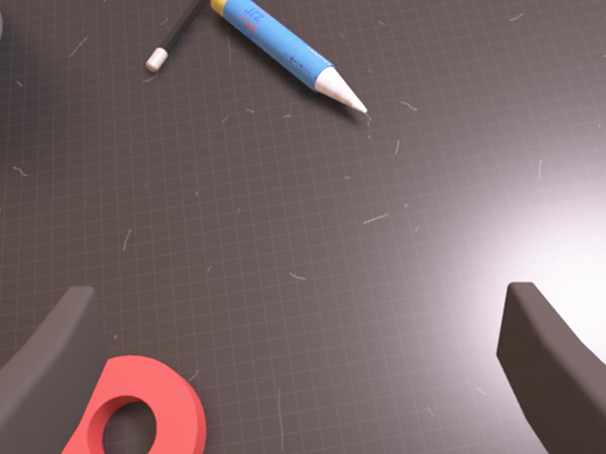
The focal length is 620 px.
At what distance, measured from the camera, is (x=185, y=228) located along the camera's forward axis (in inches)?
13.22

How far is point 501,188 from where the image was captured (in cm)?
33.4

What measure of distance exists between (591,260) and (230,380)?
192 millimetres

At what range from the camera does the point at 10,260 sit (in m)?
0.335

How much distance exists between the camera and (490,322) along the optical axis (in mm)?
305

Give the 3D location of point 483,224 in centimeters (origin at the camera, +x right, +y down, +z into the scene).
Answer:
(9.5, -0.2, 32.6)

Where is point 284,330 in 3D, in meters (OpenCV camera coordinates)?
(-0.009, 0.052, 0.309)

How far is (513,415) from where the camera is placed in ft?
0.940

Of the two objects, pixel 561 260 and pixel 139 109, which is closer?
pixel 561 260

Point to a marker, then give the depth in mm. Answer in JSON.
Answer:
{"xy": [285, 48], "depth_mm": 360}

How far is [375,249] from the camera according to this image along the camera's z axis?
324 mm

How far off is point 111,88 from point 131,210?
0.282 feet

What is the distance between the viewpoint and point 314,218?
334mm

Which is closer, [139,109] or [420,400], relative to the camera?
[420,400]

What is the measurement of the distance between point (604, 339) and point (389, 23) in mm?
220

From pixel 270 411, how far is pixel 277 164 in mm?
135

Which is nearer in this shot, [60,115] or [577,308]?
[577,308]

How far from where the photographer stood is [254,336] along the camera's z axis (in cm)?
30.9
